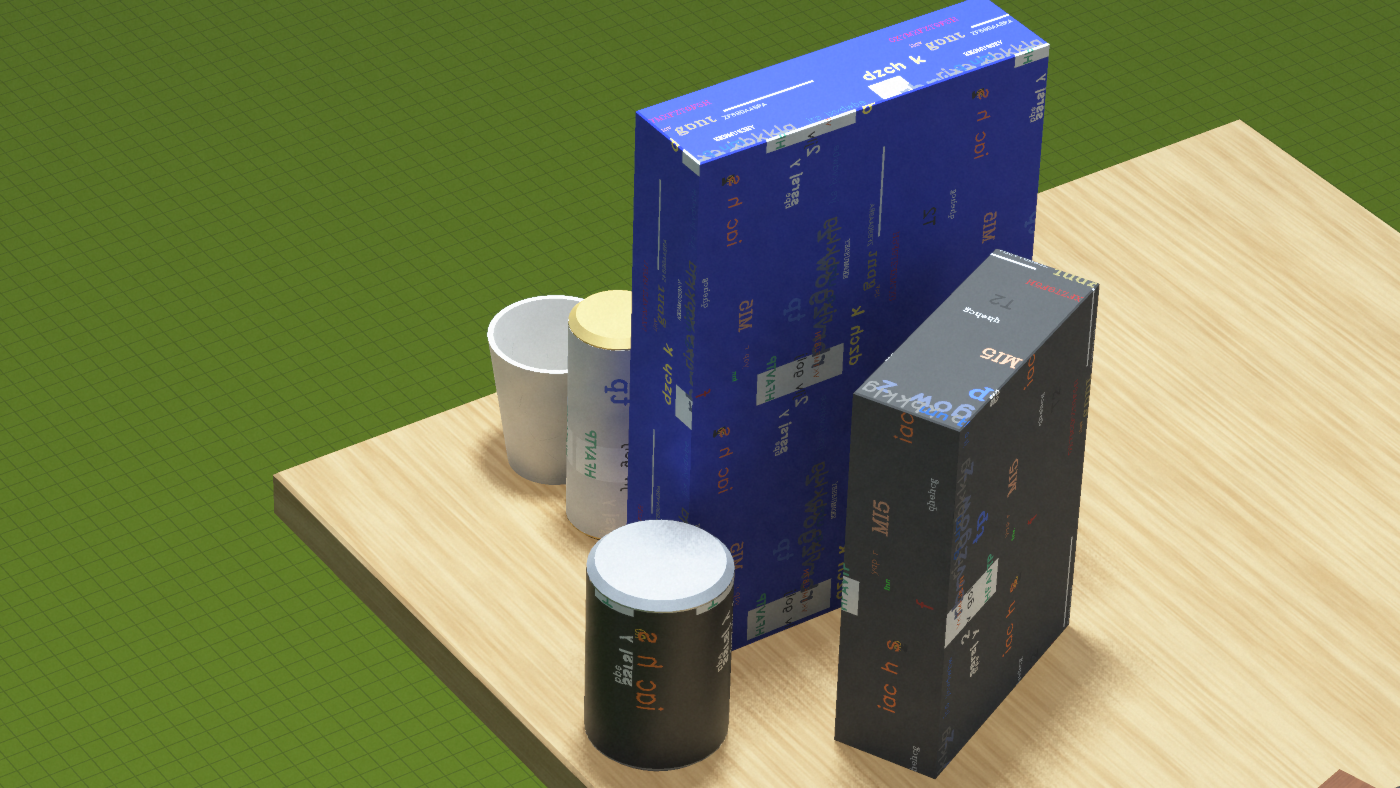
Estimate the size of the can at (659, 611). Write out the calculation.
Physical size ≈ 12.7 cm
Opposite edges: (656, 770), (661, 520)
Size in the image = √((661 - 656)² + (770 - 520)²) = 250 px
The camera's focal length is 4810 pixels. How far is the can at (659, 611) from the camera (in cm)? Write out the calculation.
Depth = focal length × physical size / size in the image = 4810 × 12.7 / 250 = 244.3 cm
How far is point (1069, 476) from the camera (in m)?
2.469
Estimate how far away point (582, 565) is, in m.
2.575
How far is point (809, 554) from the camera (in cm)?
251.4
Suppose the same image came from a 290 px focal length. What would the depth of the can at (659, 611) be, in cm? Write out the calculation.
Depth = focal length × physical size / size in the image = 290 × 12.7 / 250 = 14.7 cm
